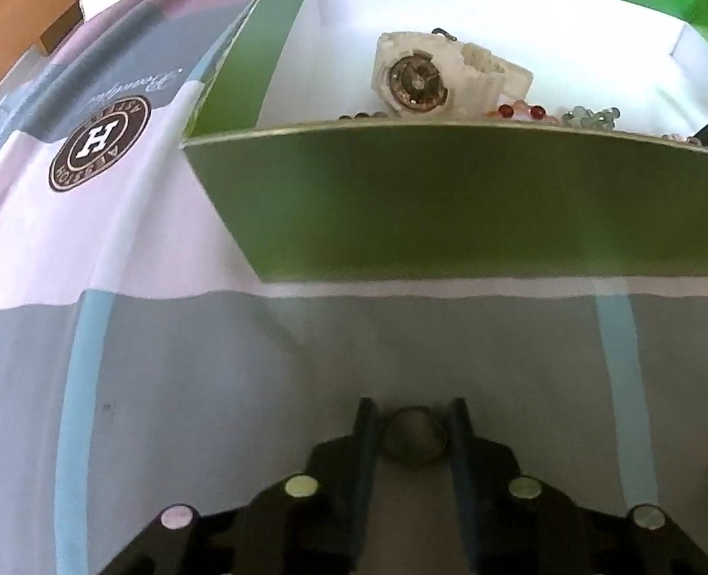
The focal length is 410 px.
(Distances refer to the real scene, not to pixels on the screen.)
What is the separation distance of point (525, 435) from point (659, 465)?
5.3 centimetres

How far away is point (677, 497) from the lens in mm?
95

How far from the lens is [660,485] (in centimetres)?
9.8

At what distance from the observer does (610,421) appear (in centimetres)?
11.2

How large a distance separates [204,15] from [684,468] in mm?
426

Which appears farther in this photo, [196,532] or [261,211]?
[261,211]

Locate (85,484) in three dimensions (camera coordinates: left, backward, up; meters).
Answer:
(0.107, -0.120, -0.072)

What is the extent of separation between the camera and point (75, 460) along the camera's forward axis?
0.124m

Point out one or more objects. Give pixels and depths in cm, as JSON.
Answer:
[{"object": "bedsheet", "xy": [143, 363], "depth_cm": 14.0}]

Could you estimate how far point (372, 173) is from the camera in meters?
0.096

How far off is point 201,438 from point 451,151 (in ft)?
0.382

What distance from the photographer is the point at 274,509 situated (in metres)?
0.070

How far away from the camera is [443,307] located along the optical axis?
0.138m

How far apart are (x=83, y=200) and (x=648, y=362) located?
0.908 ft

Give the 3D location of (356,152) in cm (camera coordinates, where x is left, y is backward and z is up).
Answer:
(0.0, -9.0, 3.1)

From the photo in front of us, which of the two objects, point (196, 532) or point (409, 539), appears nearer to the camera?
point (196, 532)

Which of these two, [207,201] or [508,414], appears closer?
[508,414]

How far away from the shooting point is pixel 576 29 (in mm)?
210
